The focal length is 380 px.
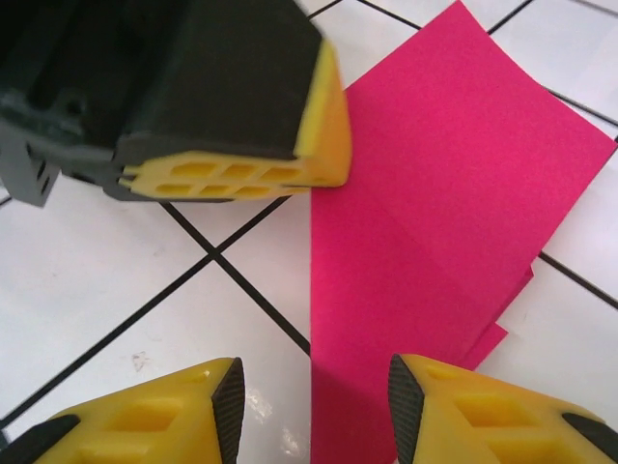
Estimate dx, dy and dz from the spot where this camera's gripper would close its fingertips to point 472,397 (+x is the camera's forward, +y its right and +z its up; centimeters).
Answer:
(-2.3, 2.8, 0.5)

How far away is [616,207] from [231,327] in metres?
0.184

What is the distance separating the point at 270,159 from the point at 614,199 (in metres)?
0.179

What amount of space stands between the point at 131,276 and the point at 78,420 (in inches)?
4.39

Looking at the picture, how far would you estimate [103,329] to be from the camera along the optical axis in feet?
0.508

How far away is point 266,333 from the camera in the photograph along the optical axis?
0.499ft

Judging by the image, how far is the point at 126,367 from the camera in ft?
0.481

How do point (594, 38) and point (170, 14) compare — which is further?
point (594, 38)

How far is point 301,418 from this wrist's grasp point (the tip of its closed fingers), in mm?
53

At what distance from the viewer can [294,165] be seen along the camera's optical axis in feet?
0.316

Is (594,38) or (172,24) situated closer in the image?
(172,24)

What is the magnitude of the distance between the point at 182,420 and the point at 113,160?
2.13 inches

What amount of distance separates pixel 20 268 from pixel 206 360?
9.9 centimetres

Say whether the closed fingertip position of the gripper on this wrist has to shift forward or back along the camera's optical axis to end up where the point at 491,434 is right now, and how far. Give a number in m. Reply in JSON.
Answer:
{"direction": "back", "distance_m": 0.035}

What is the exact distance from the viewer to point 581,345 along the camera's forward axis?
0.146 meters

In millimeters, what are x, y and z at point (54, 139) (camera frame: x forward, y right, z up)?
(70, -47, 18)

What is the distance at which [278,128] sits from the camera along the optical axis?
8.5cm

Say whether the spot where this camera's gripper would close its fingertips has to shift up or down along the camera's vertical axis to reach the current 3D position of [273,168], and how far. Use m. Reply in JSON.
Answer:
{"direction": "up", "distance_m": 0.052}

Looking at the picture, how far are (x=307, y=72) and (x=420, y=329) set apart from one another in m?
0.092

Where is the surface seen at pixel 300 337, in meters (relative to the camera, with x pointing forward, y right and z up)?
(0.151, -0.003, -0.040)

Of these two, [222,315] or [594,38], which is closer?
[222,315]

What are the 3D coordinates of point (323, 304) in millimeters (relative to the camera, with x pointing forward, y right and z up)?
(129, 5, -23)

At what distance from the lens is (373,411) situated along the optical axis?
0.125 metres

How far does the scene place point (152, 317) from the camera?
0.514ft

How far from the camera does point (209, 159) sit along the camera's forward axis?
85mm

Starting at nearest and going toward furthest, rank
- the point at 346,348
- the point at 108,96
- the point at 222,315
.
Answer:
the point at 108,96 < the point at 346,348 < the point at 222,315

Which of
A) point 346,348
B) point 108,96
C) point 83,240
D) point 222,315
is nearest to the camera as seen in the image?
point 108,96
